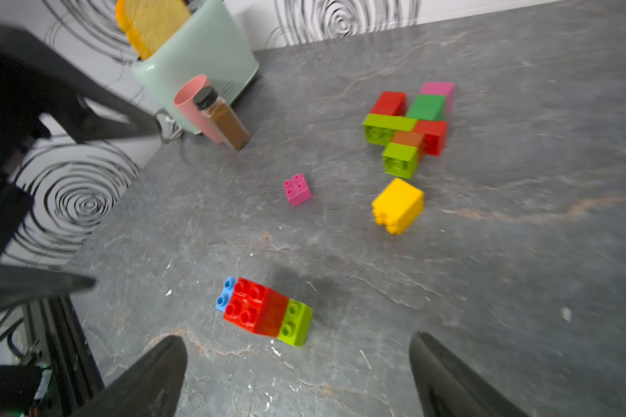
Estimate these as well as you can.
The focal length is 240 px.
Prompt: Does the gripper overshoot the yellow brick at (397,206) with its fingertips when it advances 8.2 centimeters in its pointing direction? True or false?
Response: False

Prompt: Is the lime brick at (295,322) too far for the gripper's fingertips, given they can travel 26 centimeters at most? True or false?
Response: False

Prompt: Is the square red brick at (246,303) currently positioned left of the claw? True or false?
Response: True

